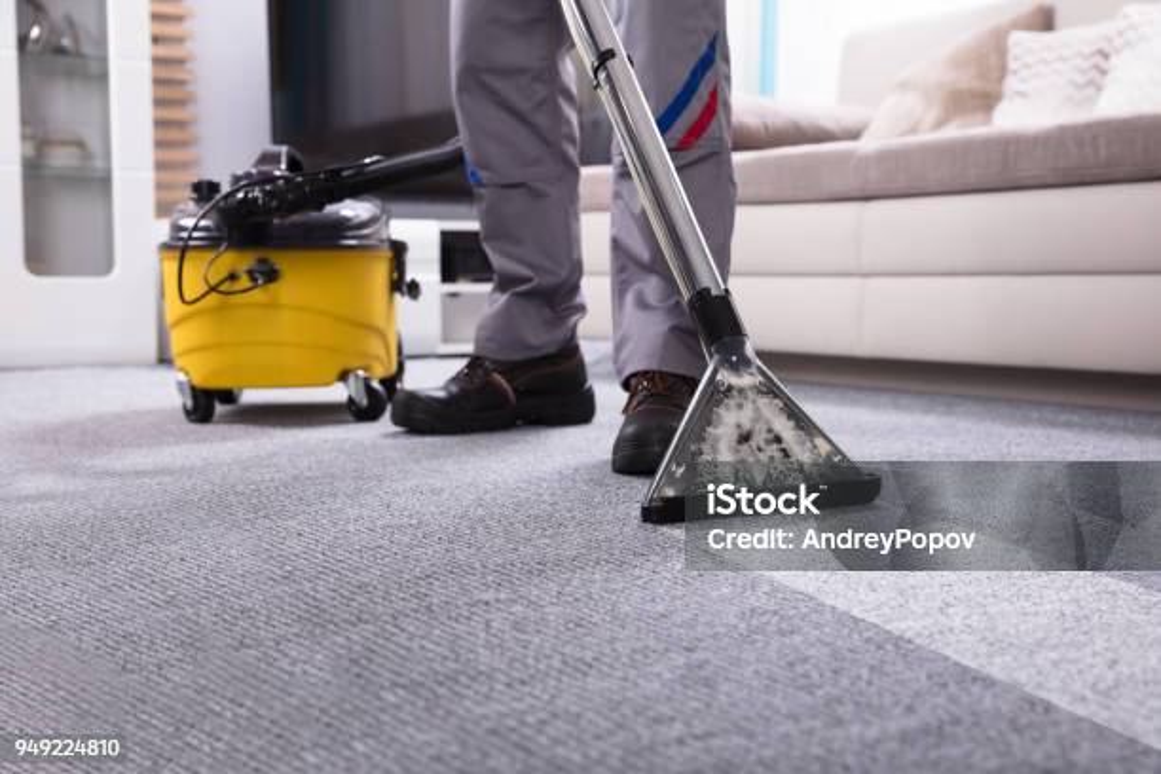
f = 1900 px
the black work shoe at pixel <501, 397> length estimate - 1ft
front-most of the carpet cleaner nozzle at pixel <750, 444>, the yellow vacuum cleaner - the carpet cleaner nozzle
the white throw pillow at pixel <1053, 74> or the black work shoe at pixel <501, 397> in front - the black work shoe
